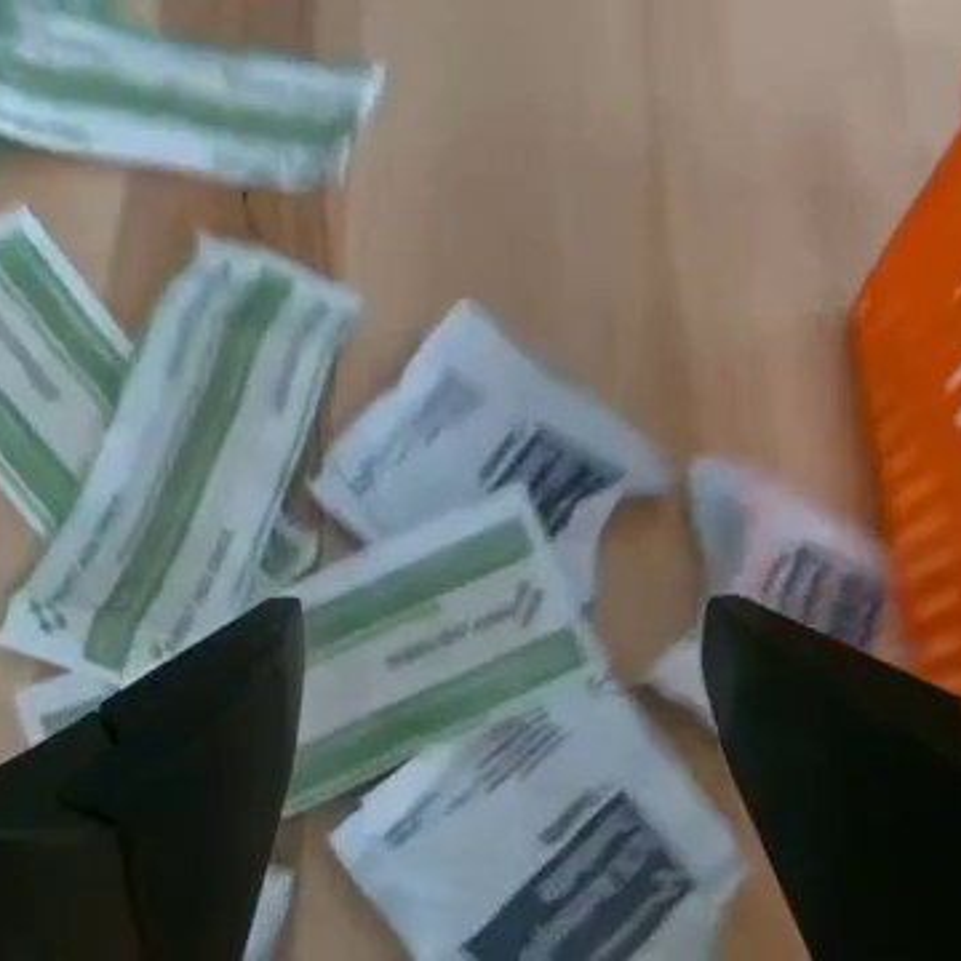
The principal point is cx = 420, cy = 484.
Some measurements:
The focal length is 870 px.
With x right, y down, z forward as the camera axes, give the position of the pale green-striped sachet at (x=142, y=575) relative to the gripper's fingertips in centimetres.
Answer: [-5.9, -0.3, 3.3]
